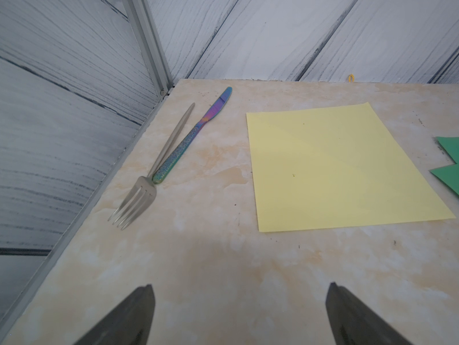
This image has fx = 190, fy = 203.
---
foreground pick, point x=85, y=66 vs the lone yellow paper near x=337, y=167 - The lone yellow paper near x=337, y=167
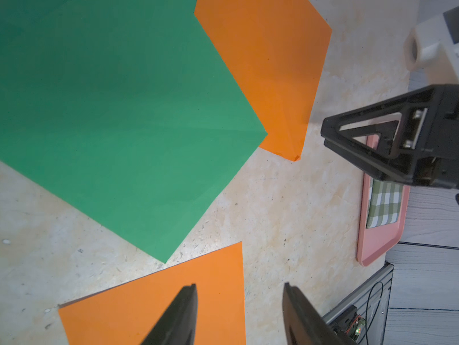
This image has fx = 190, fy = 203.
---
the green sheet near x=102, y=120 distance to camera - 16.2 centimeters
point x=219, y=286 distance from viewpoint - 24.6 centimeters
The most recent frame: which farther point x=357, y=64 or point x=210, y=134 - Point x=357, y=64
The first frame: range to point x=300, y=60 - 34.6 centimeters
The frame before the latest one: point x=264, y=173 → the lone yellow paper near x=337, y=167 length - 8.3 centimeters
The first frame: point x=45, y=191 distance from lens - 23.5 centimeters
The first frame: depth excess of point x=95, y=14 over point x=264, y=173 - 6.5 centimeters
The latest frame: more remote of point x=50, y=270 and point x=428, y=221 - Point x=428, y=221
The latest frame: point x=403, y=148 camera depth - 16.6 centimeters
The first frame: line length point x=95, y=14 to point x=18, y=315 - 35.0 centimeters
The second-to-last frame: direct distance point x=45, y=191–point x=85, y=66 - 16.8 centimeters
